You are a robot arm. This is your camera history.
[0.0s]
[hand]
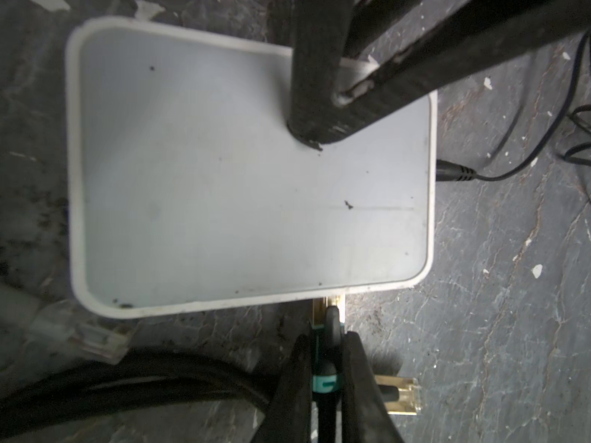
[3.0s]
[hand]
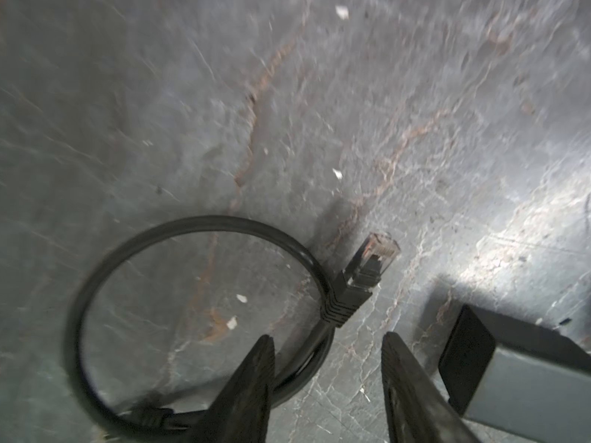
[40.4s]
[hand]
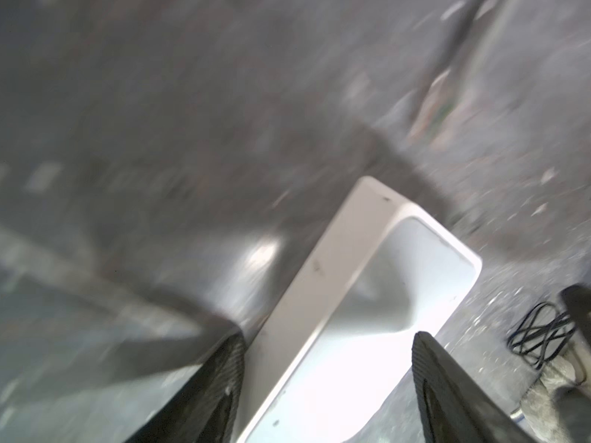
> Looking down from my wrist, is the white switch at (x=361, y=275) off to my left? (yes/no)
no
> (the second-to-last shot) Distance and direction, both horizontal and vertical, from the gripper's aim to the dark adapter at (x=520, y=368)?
7.2 cm to the right, then 0.3 cm down
